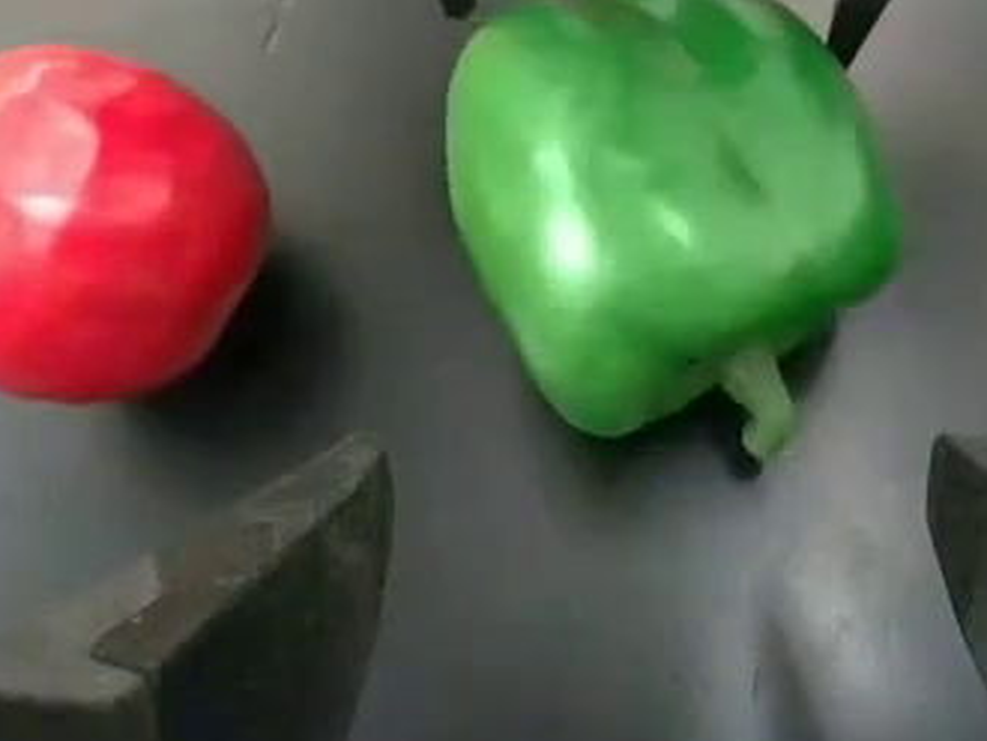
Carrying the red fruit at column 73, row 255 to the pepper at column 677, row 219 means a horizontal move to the right in the frame.
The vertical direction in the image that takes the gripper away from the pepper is down.
